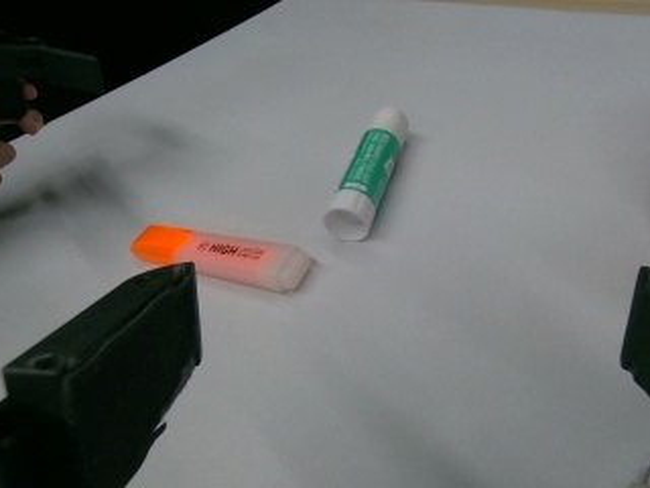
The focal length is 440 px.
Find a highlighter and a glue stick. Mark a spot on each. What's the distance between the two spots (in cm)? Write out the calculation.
Highlighter: pixel (269, 265), depth ≈ 22.1 cm
Glue stick: pixel (348, 218), depth ≈ 22.7 cm
Gap in the image plane ≈ 4.6 cm
Depth gap = 22.7 - 22.1 = 0.6 cm
Distance = √(gap in the image plane² + depth gap²) = √(4.6² + 0.6²) = 4.6 cm
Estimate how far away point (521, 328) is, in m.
0.179
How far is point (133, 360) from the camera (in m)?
0.062
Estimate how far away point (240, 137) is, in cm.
36.0
